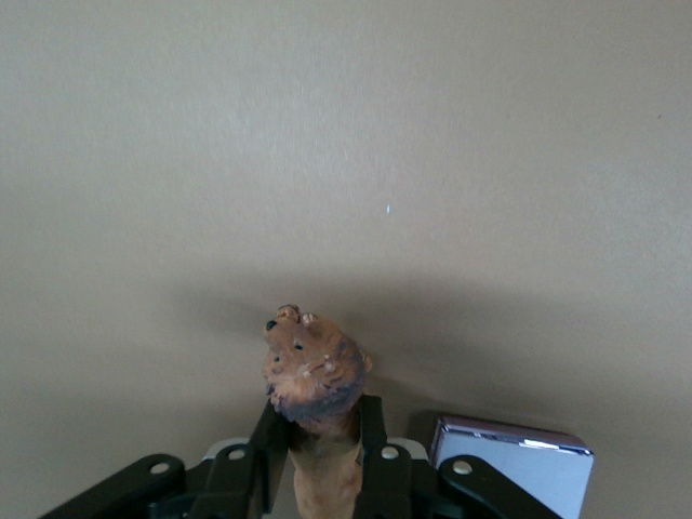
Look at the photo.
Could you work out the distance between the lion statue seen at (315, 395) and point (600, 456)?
16.9 centimeters
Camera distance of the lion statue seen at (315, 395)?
13.1 centimeters from the camera.
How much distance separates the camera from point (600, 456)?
21.0 centimeters from the camera.
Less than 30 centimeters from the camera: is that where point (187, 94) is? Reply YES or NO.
YES
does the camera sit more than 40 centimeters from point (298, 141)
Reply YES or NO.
NO
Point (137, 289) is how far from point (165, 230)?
My estimate is 3.1 centimeters.
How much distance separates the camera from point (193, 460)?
Roughly 20.8 centimeters from the viewpoint.
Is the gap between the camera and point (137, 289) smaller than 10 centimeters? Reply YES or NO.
NO
